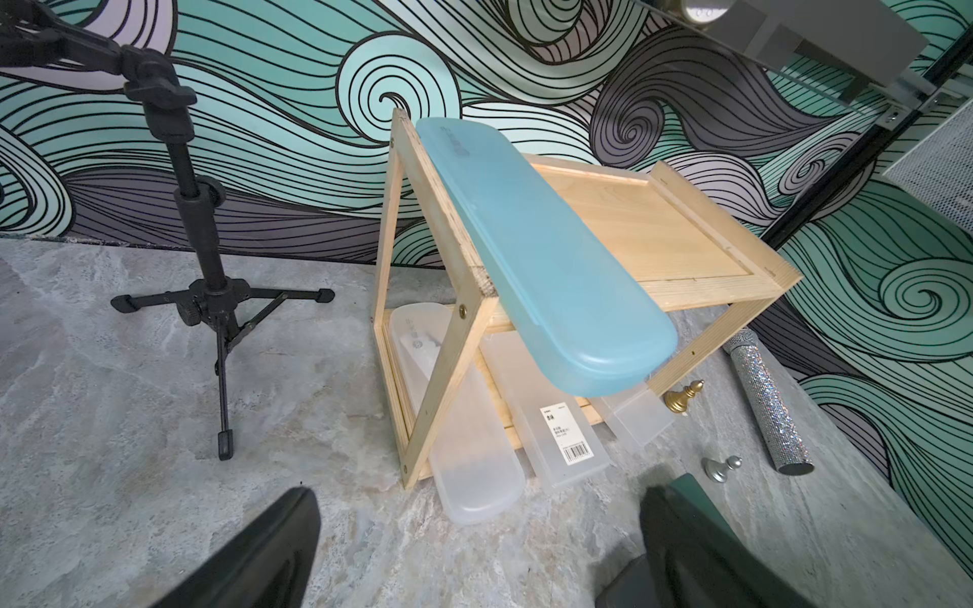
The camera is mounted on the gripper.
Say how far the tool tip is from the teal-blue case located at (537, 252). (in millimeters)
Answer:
Around 123 mm, I'd say.
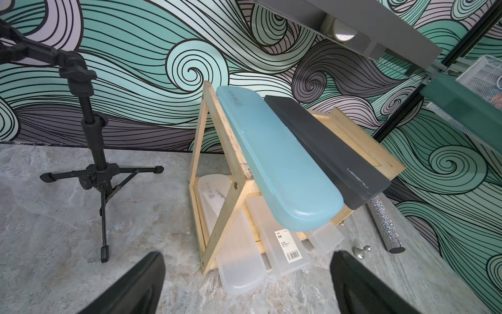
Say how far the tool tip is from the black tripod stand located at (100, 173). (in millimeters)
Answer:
Around 288 mm, I'd say.
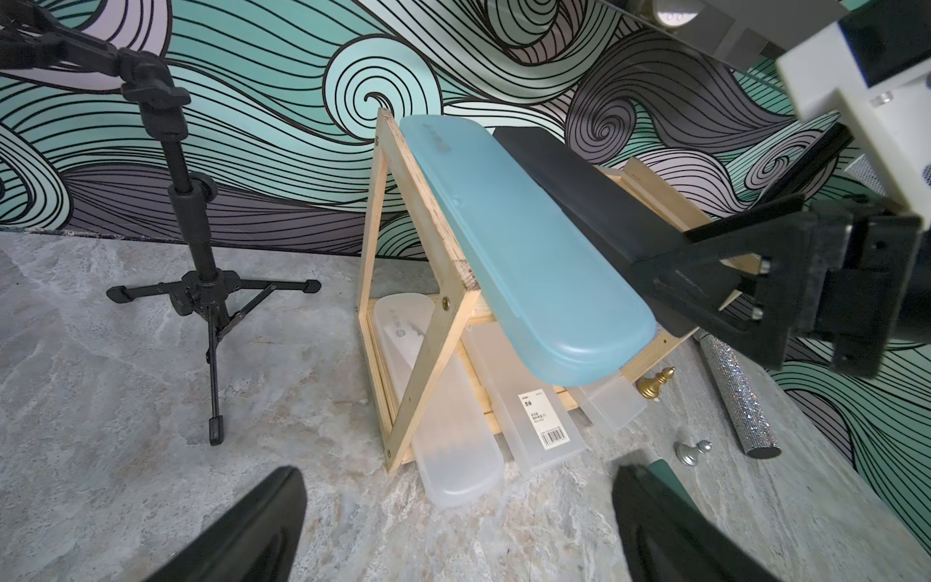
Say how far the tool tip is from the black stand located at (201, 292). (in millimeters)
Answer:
Around 290 mm, I'd say.
